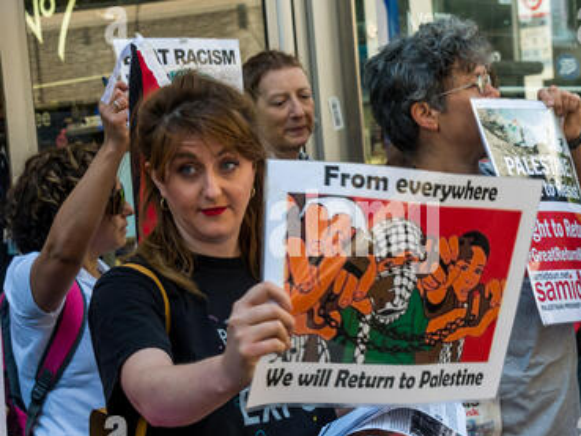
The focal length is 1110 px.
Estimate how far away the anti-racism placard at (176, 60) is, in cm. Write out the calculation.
Edges: (115, 57), (241, 60)
Real span: about 35.3 cm
Apparent span = sqrt((241 - 115)^2 + (60 - 57)^2) = 126 px
Depth = focal length * real span / apparent span = 1110 * 35.3 / 126 = 311.0 cm
